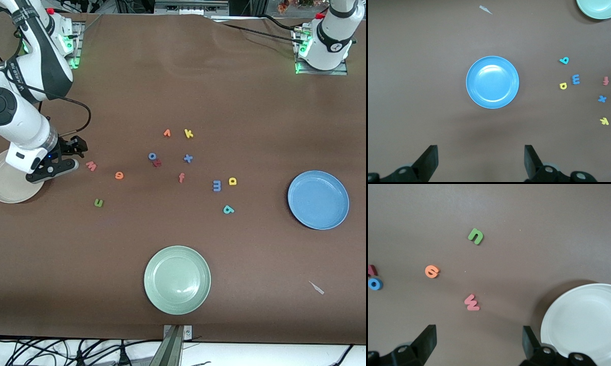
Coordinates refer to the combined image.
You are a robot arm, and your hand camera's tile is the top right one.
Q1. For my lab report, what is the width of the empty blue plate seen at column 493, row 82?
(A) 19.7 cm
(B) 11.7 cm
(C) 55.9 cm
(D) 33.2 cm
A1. A

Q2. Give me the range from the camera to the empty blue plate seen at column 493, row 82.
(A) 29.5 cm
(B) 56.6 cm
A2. B

